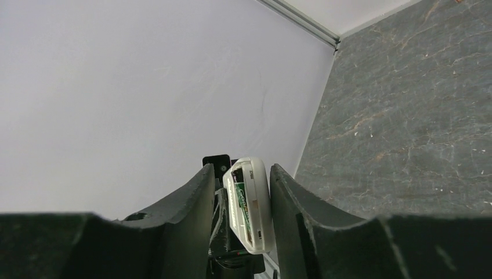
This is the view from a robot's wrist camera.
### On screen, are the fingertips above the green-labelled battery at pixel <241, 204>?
Yes.

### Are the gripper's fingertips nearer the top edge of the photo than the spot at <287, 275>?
Yes.

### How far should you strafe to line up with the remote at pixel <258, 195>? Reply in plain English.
Approximately 9 mm to the right.

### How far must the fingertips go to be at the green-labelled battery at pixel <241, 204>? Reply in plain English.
22 mm, roughly.

